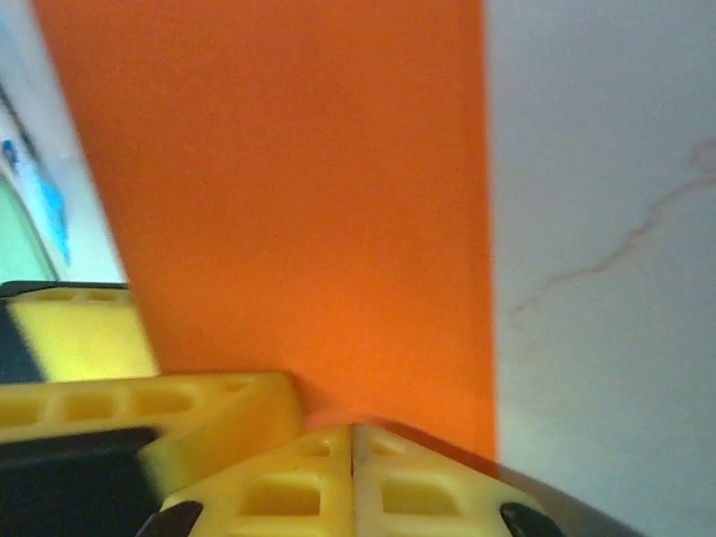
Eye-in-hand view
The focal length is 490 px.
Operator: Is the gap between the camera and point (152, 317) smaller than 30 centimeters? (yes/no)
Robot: Yes.
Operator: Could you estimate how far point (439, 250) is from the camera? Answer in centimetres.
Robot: About 6.7 centimeters.
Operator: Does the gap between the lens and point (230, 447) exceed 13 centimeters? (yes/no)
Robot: No.
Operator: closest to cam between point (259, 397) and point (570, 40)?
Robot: Point (570, 40).
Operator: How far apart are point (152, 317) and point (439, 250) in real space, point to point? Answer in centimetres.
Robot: About 7.7 centimeters.
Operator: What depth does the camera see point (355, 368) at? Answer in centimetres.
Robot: About 8.9 centimeters.
